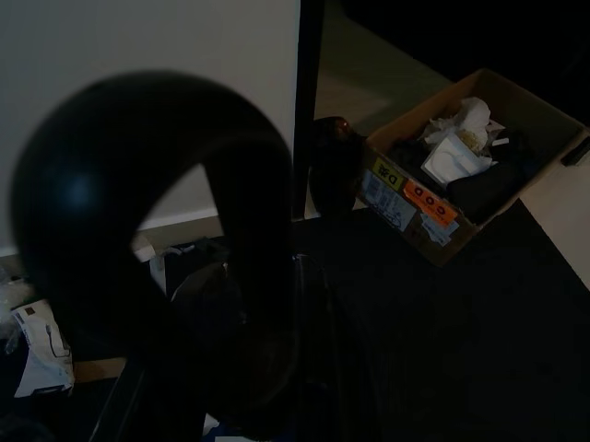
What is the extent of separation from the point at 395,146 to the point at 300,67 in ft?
1.11

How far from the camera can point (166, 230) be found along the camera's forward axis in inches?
28.22

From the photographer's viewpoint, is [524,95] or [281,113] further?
[524,95]

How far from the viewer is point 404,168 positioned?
727 mm

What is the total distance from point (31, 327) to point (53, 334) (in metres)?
0.03

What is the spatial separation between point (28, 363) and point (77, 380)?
84mm

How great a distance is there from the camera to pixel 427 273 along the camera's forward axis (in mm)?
746

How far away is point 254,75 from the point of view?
0.52 metres

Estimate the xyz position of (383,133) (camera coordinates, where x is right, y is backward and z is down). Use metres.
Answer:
(0.182, -0.750, -0.168)

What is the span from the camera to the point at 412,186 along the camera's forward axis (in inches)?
26.92

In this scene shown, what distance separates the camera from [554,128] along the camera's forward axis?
81.3cm

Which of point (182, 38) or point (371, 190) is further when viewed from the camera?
point (371, 190)

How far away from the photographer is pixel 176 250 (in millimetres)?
747

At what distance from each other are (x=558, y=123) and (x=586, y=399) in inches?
21.48

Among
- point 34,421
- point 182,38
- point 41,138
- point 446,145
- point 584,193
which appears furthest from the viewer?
point 584,193

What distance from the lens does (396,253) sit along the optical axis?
0.77m

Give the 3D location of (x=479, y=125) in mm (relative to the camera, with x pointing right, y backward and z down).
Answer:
(395, -785, -194)

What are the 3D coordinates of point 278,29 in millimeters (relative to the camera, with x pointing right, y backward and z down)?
(-19, -467, -237)

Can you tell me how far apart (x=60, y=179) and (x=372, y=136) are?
72.9cm

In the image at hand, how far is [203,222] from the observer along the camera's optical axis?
73.0cm

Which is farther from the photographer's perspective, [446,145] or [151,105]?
[446,145]

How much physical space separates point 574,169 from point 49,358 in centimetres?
120.4

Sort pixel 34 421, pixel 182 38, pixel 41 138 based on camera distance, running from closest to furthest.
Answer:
pixel 41 138, pixel 182 38, pixel 34 421
